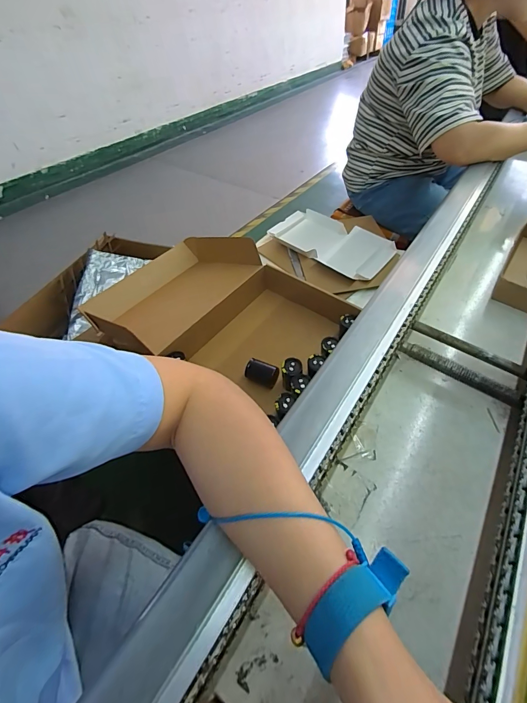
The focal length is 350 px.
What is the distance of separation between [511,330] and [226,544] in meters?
0.499

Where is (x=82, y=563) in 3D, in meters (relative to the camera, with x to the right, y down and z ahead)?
(-0.180, 0.201, 0.436)

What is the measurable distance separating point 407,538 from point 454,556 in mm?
43

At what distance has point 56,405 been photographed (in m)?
0.222

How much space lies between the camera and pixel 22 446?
21.8 centimetres

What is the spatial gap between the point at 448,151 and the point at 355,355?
1.814 ft

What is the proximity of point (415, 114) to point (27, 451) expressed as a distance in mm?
858

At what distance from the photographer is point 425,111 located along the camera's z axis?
24.27 inches

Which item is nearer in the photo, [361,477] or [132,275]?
[361,477]

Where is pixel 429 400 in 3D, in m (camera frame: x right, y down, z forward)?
(0.217, 0.051, 0.455)

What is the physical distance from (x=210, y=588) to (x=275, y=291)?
577 millimetres

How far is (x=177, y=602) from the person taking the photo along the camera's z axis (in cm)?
27.2

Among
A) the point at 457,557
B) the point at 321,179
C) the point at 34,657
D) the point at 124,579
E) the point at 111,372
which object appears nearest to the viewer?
the point at 111,372

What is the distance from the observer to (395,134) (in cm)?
79.0

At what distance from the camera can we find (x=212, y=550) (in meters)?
0.284

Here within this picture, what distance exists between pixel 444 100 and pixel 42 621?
0.897 metres

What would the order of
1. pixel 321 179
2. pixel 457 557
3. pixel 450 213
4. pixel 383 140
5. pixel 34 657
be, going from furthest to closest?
pixel 321 179 → pixel 383 140 → pixel 450 213 → pixel 457 557 → pixel 34 657

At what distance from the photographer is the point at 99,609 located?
41.0cm

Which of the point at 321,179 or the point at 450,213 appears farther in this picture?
the point at 321,179

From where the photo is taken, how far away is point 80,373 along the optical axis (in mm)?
236

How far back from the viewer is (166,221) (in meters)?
2.321

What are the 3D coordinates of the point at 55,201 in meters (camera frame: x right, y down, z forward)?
(-1.397, -1.070, 2.311)
